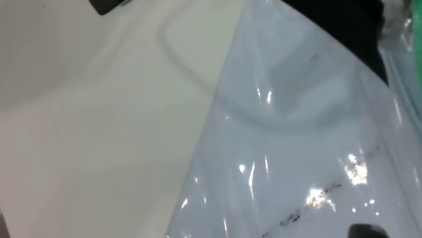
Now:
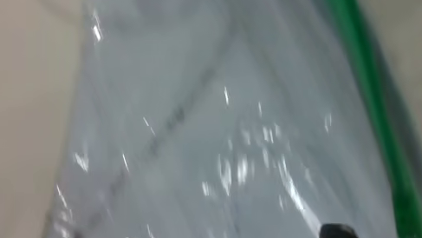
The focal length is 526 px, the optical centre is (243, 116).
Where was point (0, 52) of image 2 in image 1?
[134, 51]
